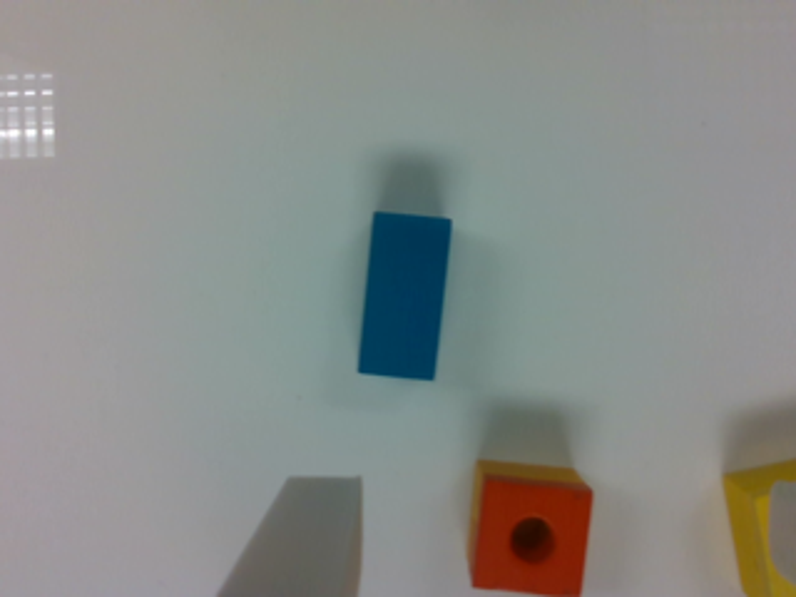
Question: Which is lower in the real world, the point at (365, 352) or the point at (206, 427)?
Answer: The point at (206, 427).

